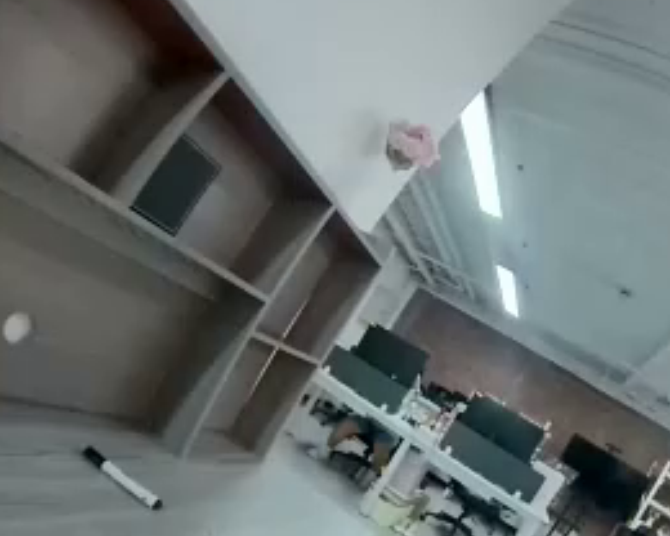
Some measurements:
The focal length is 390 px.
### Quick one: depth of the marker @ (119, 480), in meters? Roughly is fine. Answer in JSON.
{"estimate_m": 0.47}

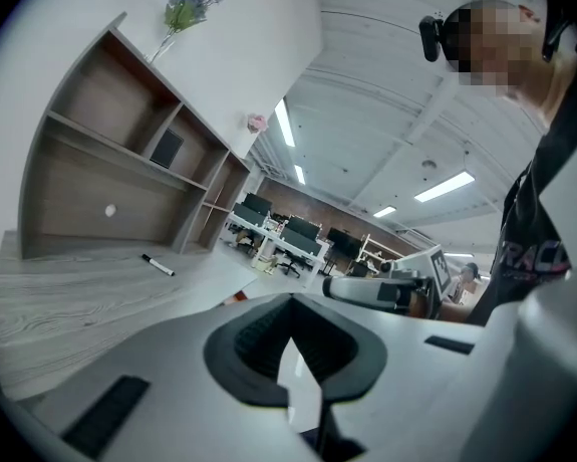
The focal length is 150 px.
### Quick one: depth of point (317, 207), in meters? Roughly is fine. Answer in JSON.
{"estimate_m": 4.72}

